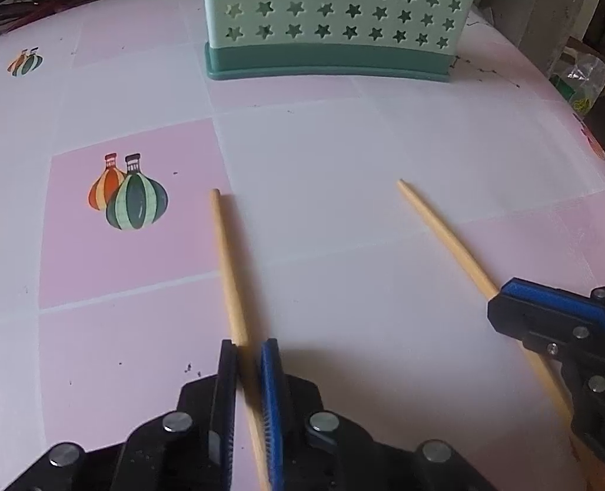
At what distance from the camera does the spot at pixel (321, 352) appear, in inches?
5.1 in
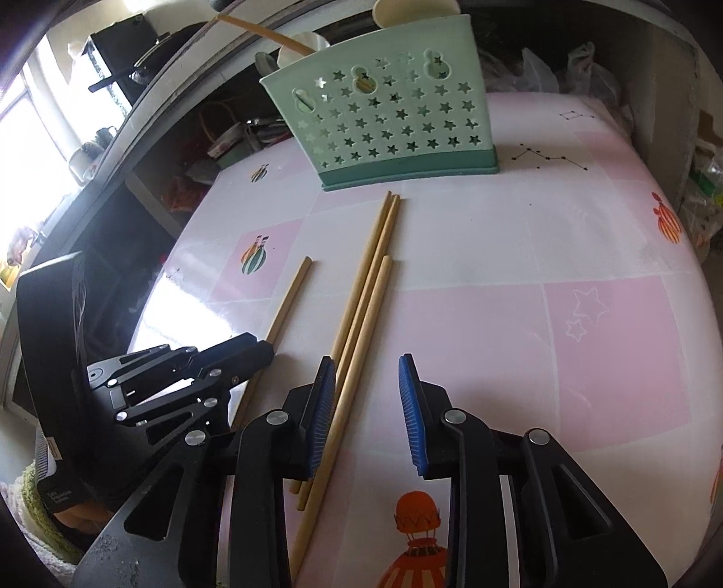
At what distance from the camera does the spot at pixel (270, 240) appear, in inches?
10.4 in
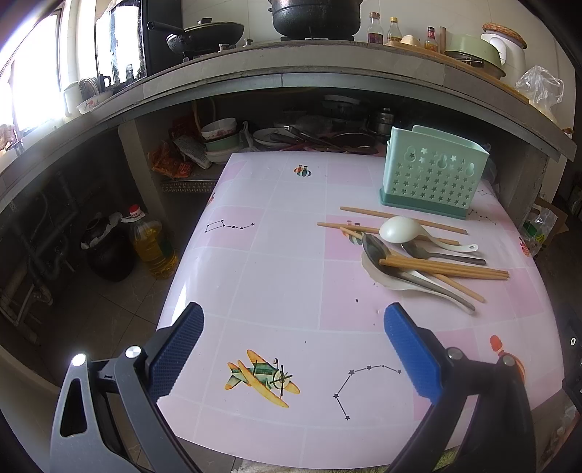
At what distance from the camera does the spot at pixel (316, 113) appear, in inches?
31.4 in
